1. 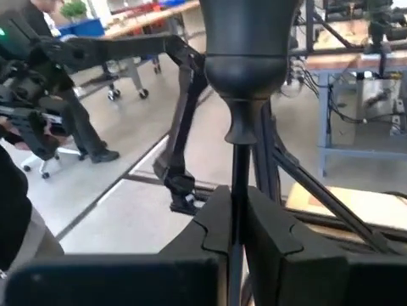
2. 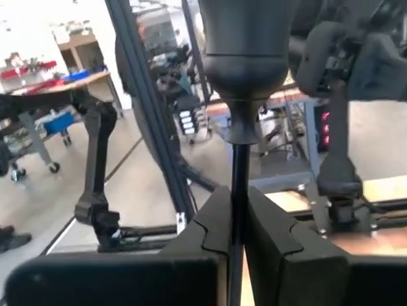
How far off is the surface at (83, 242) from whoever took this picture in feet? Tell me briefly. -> Roughly 7.6 feet.
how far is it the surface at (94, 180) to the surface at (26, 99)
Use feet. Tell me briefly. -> Estimated: 0.8 feet.
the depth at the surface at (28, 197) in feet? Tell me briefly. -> Estimated at 11.1 feet.
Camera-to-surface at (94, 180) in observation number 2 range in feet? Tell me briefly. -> I'd estimate 2.3 feet.
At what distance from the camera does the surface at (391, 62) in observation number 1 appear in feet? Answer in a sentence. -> The camera is 4.5 feet from the surface at (391, 62) in observation number 1.
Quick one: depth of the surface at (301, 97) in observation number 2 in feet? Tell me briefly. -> Somewhere near 5.7 feet.
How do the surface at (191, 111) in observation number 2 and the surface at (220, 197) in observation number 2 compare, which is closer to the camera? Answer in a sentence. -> The surface at (220, 197) in observation number 2 is closer to the camera.
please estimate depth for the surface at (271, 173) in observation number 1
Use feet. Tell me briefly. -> It's 1.7 feet away.
